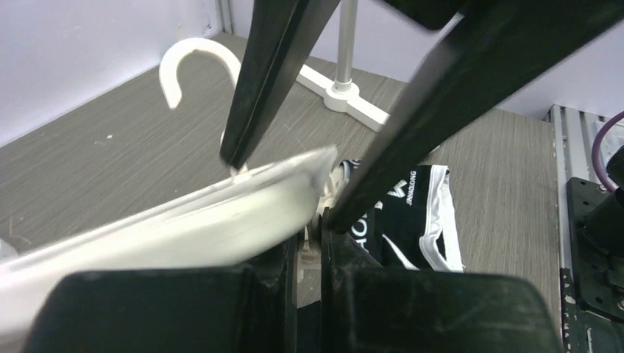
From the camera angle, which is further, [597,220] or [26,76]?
[26,76]

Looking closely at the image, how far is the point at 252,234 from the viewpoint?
0.218 ft

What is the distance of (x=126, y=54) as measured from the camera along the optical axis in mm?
581

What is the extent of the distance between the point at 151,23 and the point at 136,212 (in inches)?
16.71

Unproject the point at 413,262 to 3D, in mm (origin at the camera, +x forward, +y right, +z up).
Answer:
(331, 107, -87)

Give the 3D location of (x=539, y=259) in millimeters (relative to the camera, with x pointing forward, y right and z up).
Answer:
(346, 250, -90)

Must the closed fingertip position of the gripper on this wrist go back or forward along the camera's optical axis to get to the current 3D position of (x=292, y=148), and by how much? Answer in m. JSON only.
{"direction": "forward", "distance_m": 0.311}

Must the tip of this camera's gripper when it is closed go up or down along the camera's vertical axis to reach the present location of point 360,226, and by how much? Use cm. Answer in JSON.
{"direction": "down", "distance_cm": 3.1}

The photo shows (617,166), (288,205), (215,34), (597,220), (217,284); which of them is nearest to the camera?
(217,284)

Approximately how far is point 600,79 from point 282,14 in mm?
674

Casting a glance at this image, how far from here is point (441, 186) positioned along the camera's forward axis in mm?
390

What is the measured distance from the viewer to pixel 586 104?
0.552 metres

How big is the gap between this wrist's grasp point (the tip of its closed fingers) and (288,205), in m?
0.077

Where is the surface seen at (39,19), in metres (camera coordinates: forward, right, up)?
(0.450, -0.388, 0.227)

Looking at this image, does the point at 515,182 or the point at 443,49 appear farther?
the point at 515,182

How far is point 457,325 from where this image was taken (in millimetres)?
31

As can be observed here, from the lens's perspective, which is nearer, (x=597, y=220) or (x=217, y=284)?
(x=217, y=284)

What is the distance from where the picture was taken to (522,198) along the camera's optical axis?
1.343 feet

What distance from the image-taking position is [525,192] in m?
0.418

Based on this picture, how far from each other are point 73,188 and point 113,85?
0.267 metres

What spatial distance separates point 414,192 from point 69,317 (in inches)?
15.81

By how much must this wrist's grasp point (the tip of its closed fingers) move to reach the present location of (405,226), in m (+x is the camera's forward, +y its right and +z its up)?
(0.216, 0.110, -0.037)

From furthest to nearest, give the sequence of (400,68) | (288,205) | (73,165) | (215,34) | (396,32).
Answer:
(215,34) > (400,68) > (396,32) > (73,165) > (288,205)

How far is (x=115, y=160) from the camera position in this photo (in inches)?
16.88

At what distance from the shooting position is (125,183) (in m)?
0.400

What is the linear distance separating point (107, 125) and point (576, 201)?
657 mm

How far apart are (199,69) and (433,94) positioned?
2.048ft
